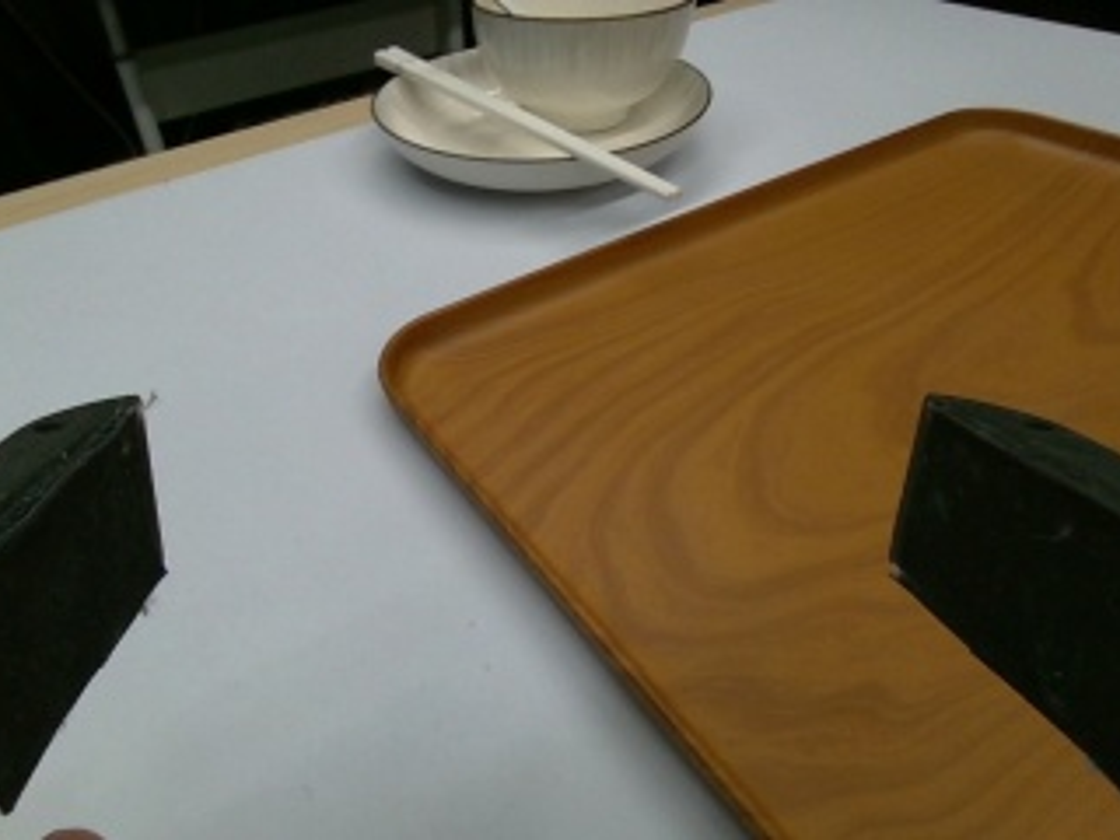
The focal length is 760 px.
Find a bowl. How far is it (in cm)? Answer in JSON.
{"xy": [579, 54], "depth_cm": 36.9}
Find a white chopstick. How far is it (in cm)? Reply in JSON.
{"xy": [393, 57], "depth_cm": 44.6}
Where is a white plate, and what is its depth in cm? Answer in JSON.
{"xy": [425, 113], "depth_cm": 44.5}
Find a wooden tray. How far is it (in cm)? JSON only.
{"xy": [659, 397], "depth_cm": 26.1}
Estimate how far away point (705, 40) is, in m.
0.549
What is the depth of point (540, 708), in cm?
18.6
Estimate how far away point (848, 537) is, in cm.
21.5
